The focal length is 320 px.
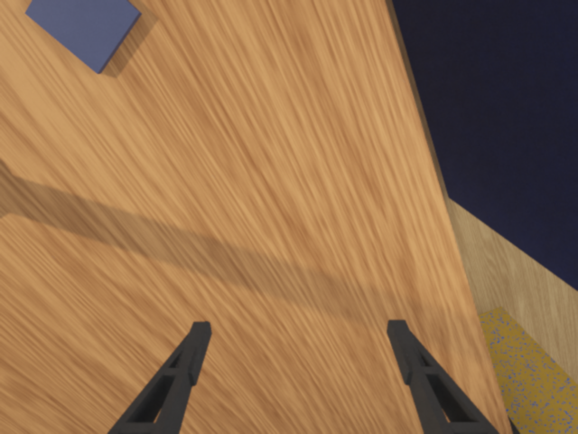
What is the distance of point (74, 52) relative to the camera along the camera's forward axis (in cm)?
26.3

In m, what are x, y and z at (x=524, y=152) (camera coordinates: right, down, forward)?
(0.482, -0.132, 0.661)

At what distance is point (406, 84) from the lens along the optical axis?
0.293 meters

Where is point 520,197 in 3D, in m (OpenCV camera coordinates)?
(0.536, -0.045, 0.746)

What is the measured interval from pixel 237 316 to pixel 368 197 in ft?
0.697

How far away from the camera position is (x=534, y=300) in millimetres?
1436

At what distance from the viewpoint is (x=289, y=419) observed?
48.3cm

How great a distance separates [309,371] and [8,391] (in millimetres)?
401

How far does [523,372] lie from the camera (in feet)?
3.884

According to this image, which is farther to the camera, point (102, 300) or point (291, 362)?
point (291, 362)

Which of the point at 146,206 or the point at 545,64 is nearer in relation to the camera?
the point at 146,206

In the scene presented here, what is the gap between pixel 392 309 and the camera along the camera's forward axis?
404 millimetres

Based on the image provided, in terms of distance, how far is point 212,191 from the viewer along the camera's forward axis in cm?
32.6

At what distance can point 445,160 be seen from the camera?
3.511 ft

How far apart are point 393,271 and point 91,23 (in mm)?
375

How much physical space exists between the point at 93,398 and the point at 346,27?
21.39 inches

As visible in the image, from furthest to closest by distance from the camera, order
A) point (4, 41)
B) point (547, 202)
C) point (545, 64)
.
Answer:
point (547, 202) → point (545, 64) → point (4, 41)
